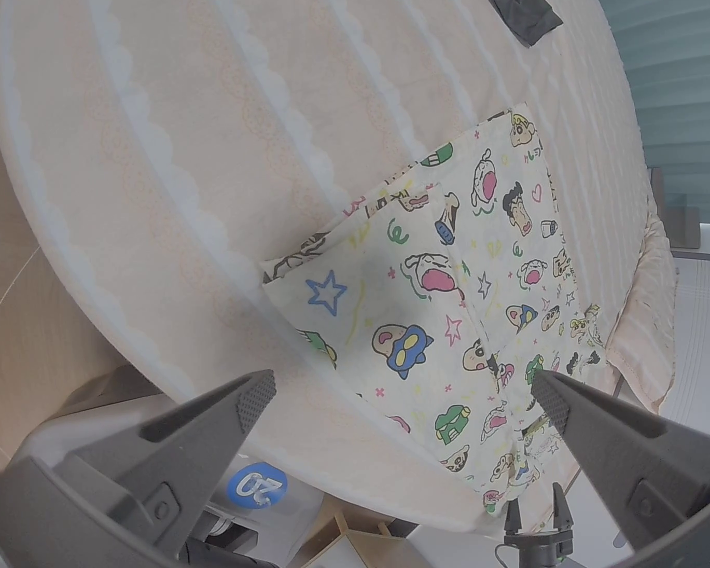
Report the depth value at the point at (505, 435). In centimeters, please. Depth: 31.8 centimeters.
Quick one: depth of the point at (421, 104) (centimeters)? 18.3 centimeters, roughly.
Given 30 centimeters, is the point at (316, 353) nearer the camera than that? Yes.
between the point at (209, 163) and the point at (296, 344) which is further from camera I think the point at (296, 344).
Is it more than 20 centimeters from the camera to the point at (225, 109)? No.
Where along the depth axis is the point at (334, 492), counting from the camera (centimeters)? Its depth is about 22.4 centimeters.
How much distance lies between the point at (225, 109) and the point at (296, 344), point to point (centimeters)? Just about 14.9 centimeters.
